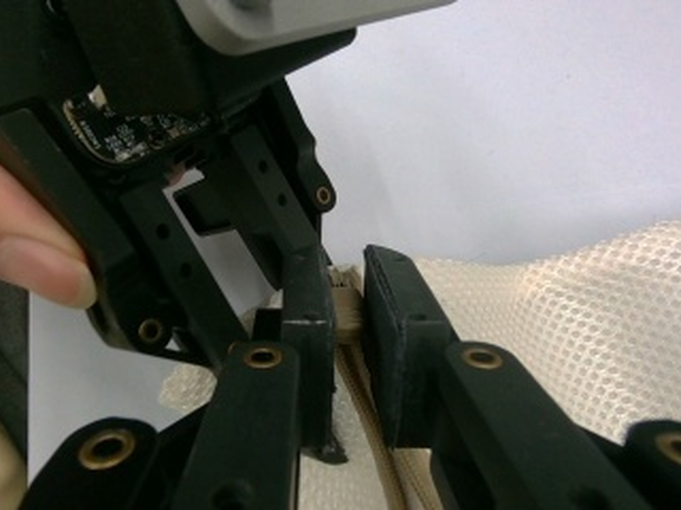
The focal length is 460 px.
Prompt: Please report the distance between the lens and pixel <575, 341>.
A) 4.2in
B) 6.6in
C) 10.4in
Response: B

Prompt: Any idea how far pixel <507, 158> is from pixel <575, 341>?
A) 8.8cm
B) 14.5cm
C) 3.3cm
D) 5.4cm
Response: A

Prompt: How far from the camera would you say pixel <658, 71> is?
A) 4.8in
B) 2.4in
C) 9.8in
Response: C

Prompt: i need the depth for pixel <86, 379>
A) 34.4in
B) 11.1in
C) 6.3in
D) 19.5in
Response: C

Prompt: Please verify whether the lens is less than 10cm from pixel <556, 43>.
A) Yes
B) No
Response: B

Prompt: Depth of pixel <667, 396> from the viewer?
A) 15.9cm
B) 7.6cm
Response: A

